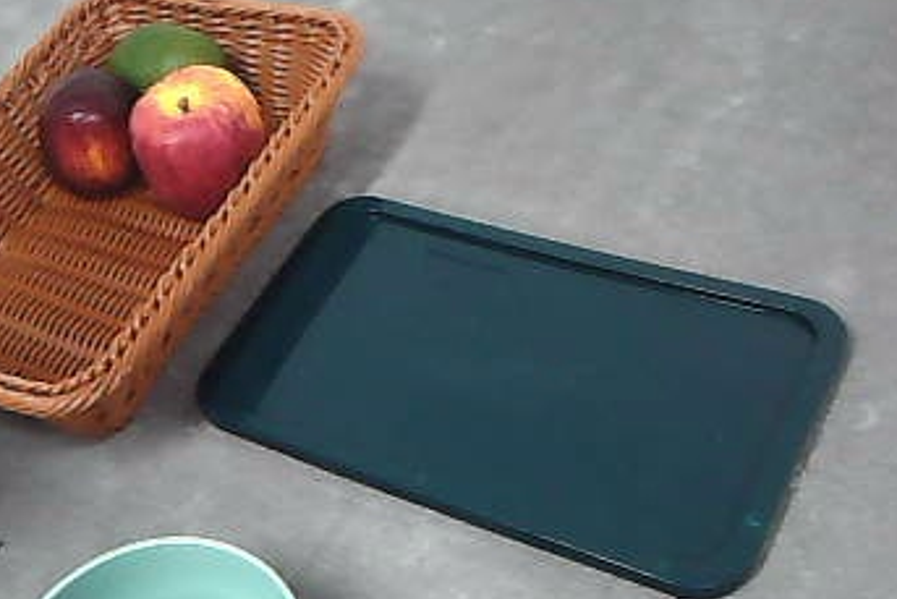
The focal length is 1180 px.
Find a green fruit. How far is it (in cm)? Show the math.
Location: (160, 53)
Edge pixels: (109, 69), (209, 38)
Apparent size = √((209 - 109)² + (69 - 38)²) = 105 px
Actual size ≈ 5.9 cm
Distance = focal length × actual size / apparent size = 1180 × 5.9 / 105 = 66.3 cm
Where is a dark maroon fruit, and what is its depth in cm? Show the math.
Location: (87, 132)
Edge pixels: (83, 72), (91, 194)
Apparent size = √((91 - 83)² + (194 - 72)²) = 122 px
Actual size ≈ 6.5 cm
Distance = focal length × actual size / apparent size = 1180 × 6.5 / 122 = 62.9 cm
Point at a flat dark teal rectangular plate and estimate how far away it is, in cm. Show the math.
Location: (524, 383)
Edge pixels: (270, 281), (797, 467)
Apparent size = √((797 - 270)² + (467 - 281)²) = 559 px
Actual size ≈ 26.9 cm
Distance = focal length × actual size / apparent size = 1180 × 26.9 / 559 = 56.8 cm
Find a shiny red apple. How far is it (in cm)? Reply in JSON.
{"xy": [194, 134], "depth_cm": 59.1}
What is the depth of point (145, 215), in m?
0.653
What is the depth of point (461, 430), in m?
0.531
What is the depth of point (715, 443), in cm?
50.0
